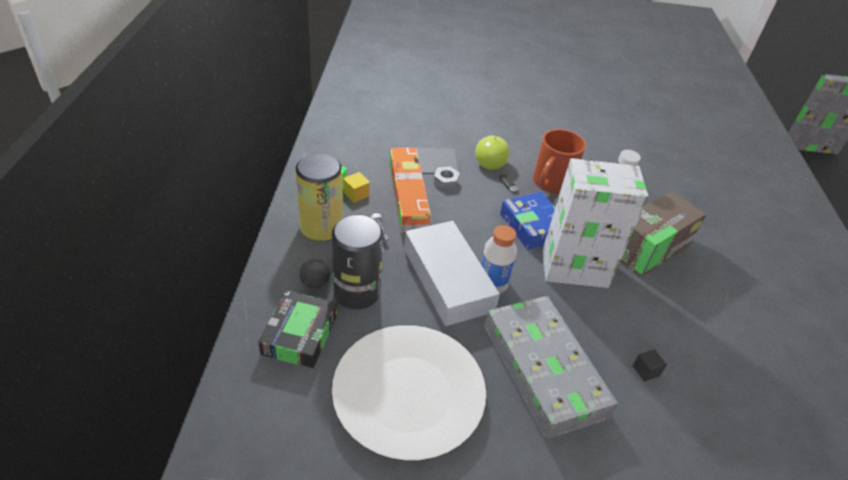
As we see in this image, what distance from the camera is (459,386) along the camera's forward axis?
2.523 feet

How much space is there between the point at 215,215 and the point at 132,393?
0.405m

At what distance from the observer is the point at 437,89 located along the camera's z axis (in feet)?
4.232

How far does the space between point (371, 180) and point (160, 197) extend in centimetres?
33.9

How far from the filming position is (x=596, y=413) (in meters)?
0.735

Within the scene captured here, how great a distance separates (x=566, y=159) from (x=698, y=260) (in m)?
0.264

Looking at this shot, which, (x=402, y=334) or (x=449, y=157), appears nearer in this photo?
(x=402, y=334)

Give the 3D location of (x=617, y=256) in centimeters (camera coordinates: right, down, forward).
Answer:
(27.5, 2.3, 87.5)

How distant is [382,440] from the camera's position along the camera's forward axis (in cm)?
70.5

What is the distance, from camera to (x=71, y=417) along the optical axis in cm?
79.1

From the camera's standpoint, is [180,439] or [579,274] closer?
[180,439]

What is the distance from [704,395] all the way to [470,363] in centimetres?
30.8

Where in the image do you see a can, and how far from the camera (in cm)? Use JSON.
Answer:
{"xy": [319, 195], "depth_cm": 87.5}

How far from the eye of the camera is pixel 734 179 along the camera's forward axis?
3.761 ft

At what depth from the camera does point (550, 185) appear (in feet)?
3.487

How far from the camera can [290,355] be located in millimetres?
772

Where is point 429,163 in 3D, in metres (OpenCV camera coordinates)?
(0.010, -0.137, 1.100)
